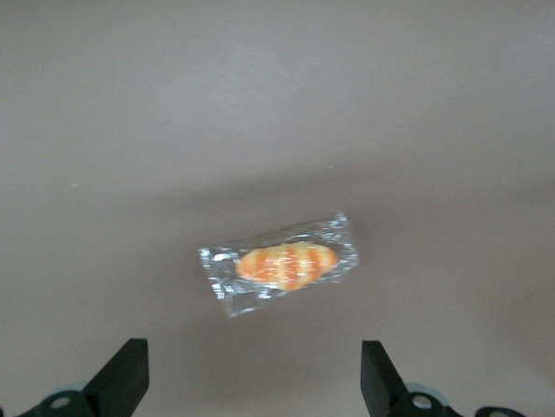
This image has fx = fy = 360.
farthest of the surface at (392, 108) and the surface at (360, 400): the surface at (360, 400)
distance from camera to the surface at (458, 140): 48.4cm
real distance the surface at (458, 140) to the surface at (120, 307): 51.3cm
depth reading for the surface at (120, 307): 50.0cm
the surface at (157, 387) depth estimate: 52.9cm
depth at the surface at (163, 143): 46.0cm
